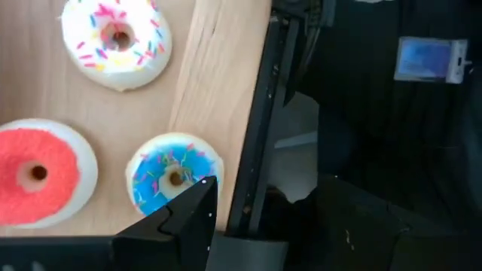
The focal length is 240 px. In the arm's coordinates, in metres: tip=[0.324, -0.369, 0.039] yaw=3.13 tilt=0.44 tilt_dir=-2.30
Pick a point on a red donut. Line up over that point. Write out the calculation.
Red donut: at (34, 173)
Going straight down, the gripper lands at: (235, 165)
Error right in the image: about -0.101 m
Error up in the image: about 0.003 m
Image right, in the arm's axes = (cos(yaw), sin(yaw)) = (cos(3.13), sin(3.13)) = (-1.000, 0.012)
Image up, in the arm's axes = (-sin(yaw), cos(yaw)) = (-0.012, -1.000)
Move = error right * image right + error up * image up = -0.101 * (-1.000, 0.012) + 0.003 * (-0.012, -1.000) = (0.101, -0.004) m
New position = tip + move = (0.324, -0.369) + (0.101, -0.004) = (0.425, -0.373) m
Distance to move = sqrt(0.101^2 + (-0.004)^2) = 0.101 m
Already lined up (within 0.02 m)? 0.101 >= 0.02, so no
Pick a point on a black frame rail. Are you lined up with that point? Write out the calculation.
Black frame rail: at (256, 129)
Going straight down, the gripper lands at: (235, 165)
Error right in the image: about 0.015 m
Error up in the image: about 0.024 m
Image right, in the arm's axes = (cos(yaw), sin(yaw)) = (cos(3.13), sin(3.13)) = (-1.000, 0.012)
Image up, in the arm's axes = (-sin(yaw), cos(yaw)) = (-0.012, -1.000)
Move = error right * image right + error up * image up = 0.015 * (-1.000, 0.012) + 0.024 * (-0.012, -1.000) = (-0.015, -0.024) m
New position = tip + move = (0.324, -0.369) + (-0.015, -0.024) = (0.309, -0.393) m
Distance to move = sqrt((-0.015)^2 + (-0.024)^2) = 0.028 m
Lined up (within 0.02 m)? 0.028 >= 0.02, so no
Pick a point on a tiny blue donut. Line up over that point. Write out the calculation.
Tiny blue donut: at (173, 177)
Going straight down, the gripper lands at: (235, 165)
Error right in the image: about -0.039 m
Error up in the image: about -0.001 m
Image right, in the arm's axes = (cos(yaw), sin(yaw)) = (cos(3.13), sin(3.13)) = (-1.000, 0.012)
Image up, in the arm's axes = (-sin(yaw), cos(yaw)) = (-0.012, -1.000)
Move = error right * image right + error up * image up = -0.039 * (-1.000, 0.012) + (-0.001) * (-0.012, -1.000) = (0.039, 0.001) m
New position = tip + move = (0.324, -0.369) + (0.039, 0.001) = (0.363, -0.368) m
Distance to move = sqrt(0.039^2 + 0.001^2) = 0.039 m
Already lined up (within 0.02 m)? 0.039 >= 0.02, so no
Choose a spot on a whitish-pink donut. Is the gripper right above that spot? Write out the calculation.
Whitish-pink donut: at (117, 38)
Going straight down, the gripper lands at: (235, 165)
Error right in the image: about -0.068 m
Error up in the image: about 0.072 m
Image right, in the arm's axes = (cos(yaw), sin(yaw)) = (cos(3.13), sin(3.13)) = (-1.000, 0.012)
Image up, in the arm's axes = (-sin(yaw), cos(yaw)) = (-0.012, -1.000)
Move = error right * image right + error up * image up = -0.068 * (-1.000, 0.012) + 0.072 * (-0.012, -1.000) = (0.067, -0.073) m
New position = tip + move = (0.324, -0.369) + (0.067, -0.073) = (0.391, -0.442) m
Distance to move = sqrt(0.067^2 + (-0.073)^2) = 0.099 m
Lined up (within 0.02 m)? 0.099 >= 0.02, so no
